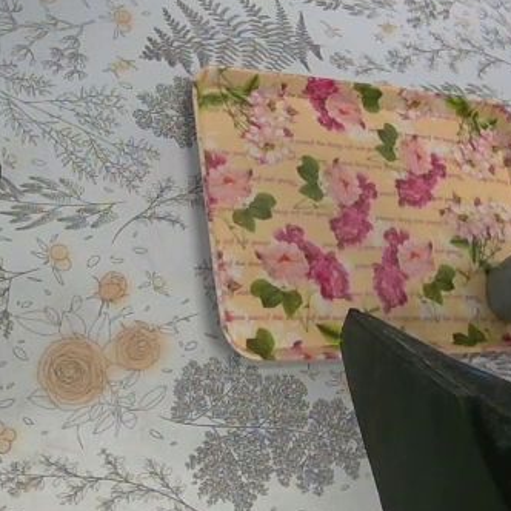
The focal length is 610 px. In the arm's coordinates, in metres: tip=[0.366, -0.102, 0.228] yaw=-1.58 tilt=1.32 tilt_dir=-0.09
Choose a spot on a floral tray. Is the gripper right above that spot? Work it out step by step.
Floral tray: pixel (374, 199)
Going straight down, the gripper lands at: (48, 433)
Offset right in the image ~ 0.222 m
Offset up in the image ~ 0.177 m
Image right, in the arm's axes = (cos(yaw), sin(yaw)) = (cos(-1.58), sin(-1.58)) = (-0.009, -1.000)
Image up, in the arm's axes = (-sin(yaw), cos(yaw)) = (1.000, -0.009)
Move = offset right * image right + offset up * image up = 0.222 * (-0.009, -1.000) + 0.177 * (1.000, -0.009) = (0.175, -0.224) m
New position = tip + move = (0.366, -0.102) + (0.175, -0.224) = (0.541, -0.326) m
Length of the move = sqrt(0.175**2 + (-0.224)**2) = 0.284 m
Lined up (within 0.02 m)? 0.284 >= 0.02, so no
